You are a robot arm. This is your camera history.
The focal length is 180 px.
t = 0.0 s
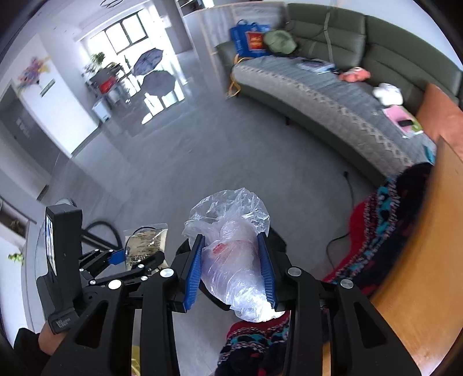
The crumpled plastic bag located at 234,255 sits 9.8 centimetres from the camera.
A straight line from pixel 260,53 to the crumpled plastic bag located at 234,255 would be 158.4 centimetres long.
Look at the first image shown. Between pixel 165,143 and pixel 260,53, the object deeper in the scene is pixel 165,143.
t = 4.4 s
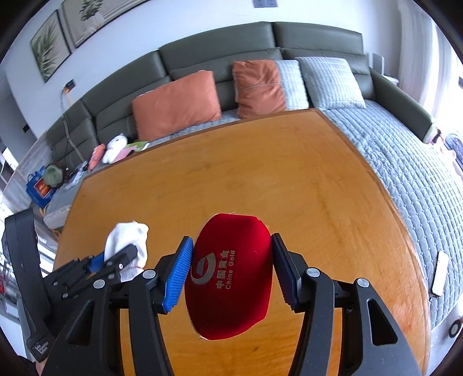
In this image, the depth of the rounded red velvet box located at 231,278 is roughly 9.1 centimetres.
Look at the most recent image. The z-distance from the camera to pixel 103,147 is 110.1 centimetres.
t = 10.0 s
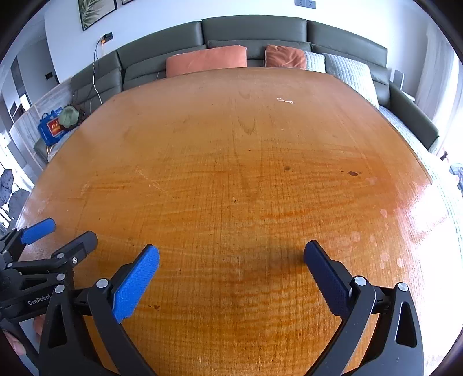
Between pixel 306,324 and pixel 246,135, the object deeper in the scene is pixel 246,135.
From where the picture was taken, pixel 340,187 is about 14.1 centimetres away.
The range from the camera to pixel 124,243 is 12.0 centimetres.
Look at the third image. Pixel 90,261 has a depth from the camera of 11.0 centimetres.
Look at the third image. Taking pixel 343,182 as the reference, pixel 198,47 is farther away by 81.5 centimetres.
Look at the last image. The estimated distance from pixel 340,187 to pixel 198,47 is 140.5 centimetres.
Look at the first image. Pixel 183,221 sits 101.5 centimetres from the camera.
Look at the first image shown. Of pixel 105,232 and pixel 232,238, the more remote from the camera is pixel 105,232.
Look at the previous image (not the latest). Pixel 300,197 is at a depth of 24.6 centimetres.
